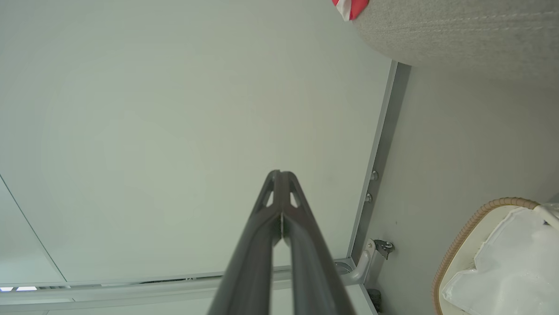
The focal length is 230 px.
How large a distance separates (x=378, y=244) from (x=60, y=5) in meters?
1.163

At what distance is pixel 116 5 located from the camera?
0.539 m

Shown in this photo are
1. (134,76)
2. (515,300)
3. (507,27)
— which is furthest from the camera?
(134,76)

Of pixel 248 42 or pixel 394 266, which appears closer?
pixel 248 42

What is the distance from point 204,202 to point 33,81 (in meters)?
0.565

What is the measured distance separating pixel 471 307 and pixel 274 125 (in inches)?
23.78

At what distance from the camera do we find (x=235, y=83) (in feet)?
2.101

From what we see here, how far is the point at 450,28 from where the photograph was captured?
7.89 inches

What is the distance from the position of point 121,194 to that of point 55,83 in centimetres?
35.4

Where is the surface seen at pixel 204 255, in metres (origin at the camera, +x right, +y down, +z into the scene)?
(-0.298, 0.389, 0.864)

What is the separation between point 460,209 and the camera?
1.792 ft

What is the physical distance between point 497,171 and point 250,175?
0.622 metres

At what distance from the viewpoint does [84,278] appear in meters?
0.840

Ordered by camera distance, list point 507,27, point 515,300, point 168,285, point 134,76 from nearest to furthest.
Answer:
point 507,27 → point 515,300 → point 134,76 → point 168,285

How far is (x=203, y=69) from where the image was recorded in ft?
2.028

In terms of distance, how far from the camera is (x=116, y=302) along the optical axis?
0.765m

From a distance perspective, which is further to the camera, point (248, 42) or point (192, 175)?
point (192, 175)

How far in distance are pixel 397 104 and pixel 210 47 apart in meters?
0.561

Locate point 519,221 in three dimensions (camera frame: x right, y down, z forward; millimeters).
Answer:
(338, 89, 304)

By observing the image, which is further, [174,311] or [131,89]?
[174,311]

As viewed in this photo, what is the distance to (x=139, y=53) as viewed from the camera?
585 millimetres

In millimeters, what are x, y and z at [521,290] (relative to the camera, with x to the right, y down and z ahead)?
(389, 211, 331)

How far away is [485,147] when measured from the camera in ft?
1.624
